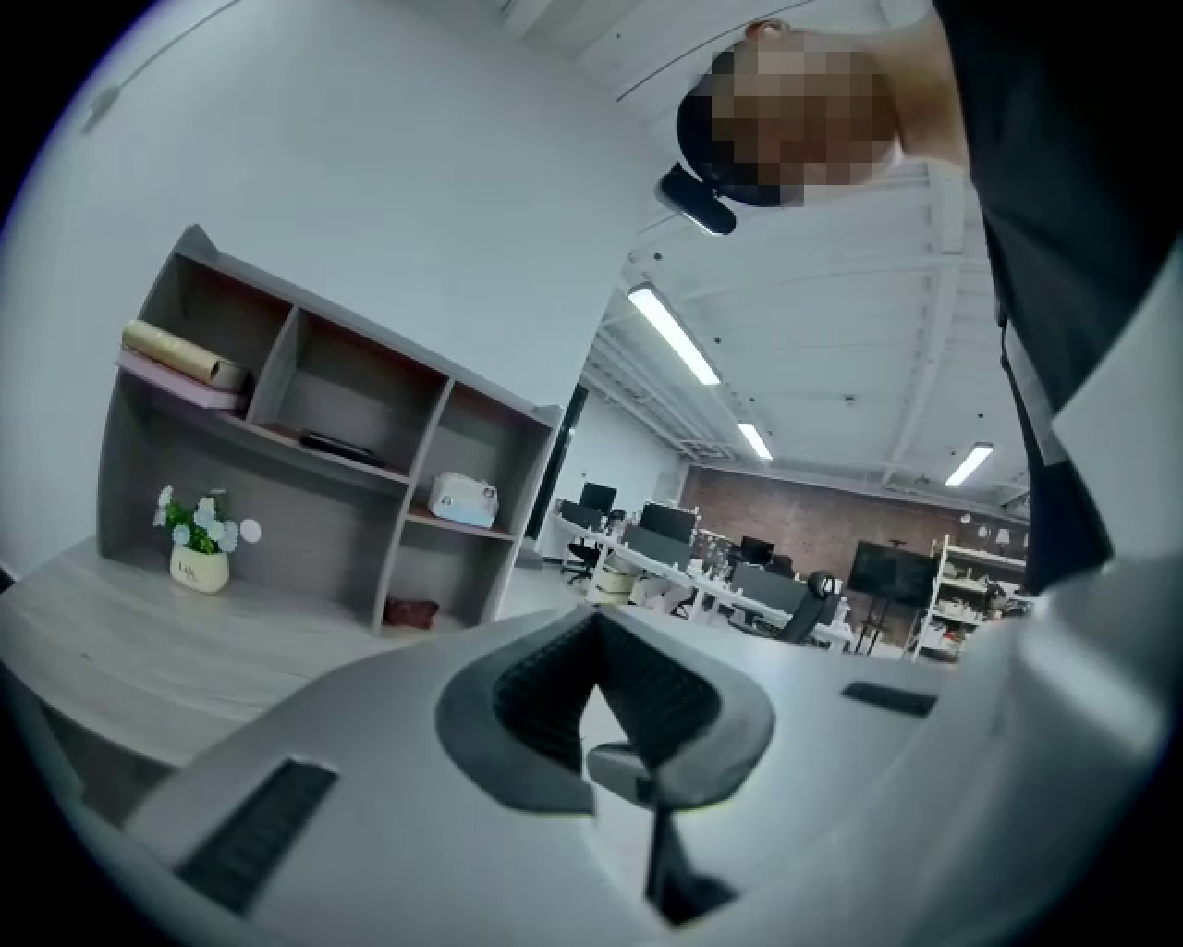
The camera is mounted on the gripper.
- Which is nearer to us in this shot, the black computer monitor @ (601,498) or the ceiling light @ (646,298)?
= ceiling light
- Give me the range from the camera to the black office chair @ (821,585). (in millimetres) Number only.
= 1299
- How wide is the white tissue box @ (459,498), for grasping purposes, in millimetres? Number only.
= 95
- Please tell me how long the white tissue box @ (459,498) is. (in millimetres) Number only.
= 152
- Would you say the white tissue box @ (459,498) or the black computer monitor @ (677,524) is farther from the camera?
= black computer monitor
